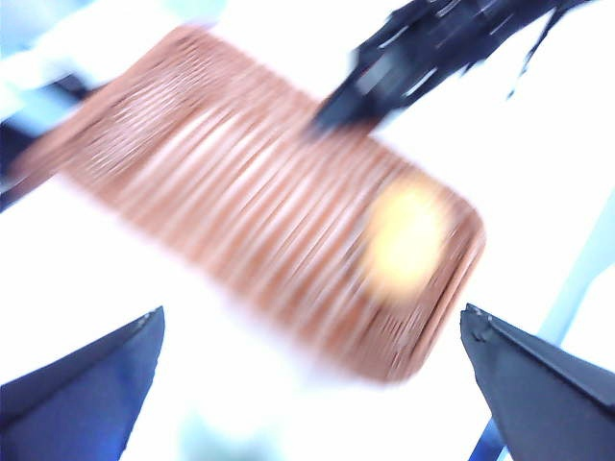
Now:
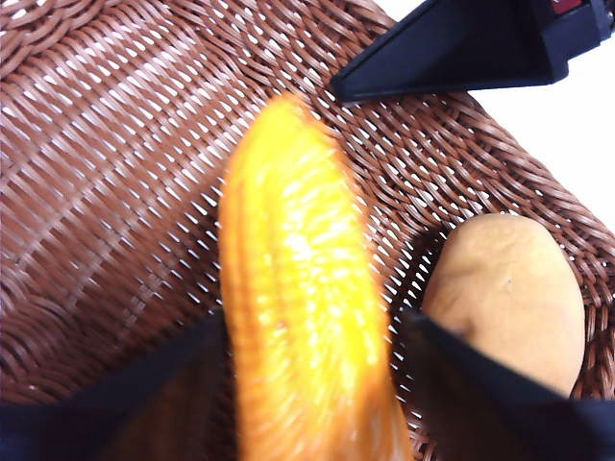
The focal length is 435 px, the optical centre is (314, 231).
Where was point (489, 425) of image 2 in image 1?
on the gripper
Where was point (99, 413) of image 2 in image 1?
on the gripper
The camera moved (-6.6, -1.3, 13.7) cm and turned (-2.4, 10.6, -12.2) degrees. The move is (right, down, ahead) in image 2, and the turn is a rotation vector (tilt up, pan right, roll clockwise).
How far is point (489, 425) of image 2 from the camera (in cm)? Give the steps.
Same point in image 1: it moves with the camera, so can't triangulate
Depth: about 7.9 cm
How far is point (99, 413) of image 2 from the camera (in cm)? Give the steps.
Same point in image 1: it moves with the camera, so can't triangulate
Depth: about 6.9 cm
